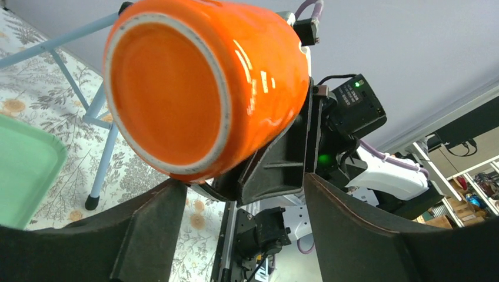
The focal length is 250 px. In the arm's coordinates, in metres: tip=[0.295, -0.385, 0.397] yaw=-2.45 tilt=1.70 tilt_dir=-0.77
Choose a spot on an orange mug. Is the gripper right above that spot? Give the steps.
Orange mug: at (206, 63)
Going straight down, the gripper lands at: (221, 195)
Error right in the picture ≈ -0.058 m
Error up in the picture ≈ -0.013 m, after correcting for the viewing angle (in raw pixels, the point is above the landing spot)
Picture right, in the arm's axes = (cos(yaw), sin(yaw)) = (cos(-2.45), sin(-2.45)) = (-0.770, -0.638)
Picture up, in the arm's axes = (-sin(yaw), cos(yaw)) = (0.638, -0.770)
Move = error right × picture right + error up × picture up = -0.058 × (-0.770, -0.638) + (-0.013) × (0.638, -0.770) = (0.036, 0.047) m
Target = tip + move = (0.295, -0.385) + (0.036, 0.047) = (0.331, -0.338) m
Length of the move = √(0.036² + 0.047²) = 0.059 m
Lined up (within 0.02 m)? 0.059 ≥ 0.02, so no
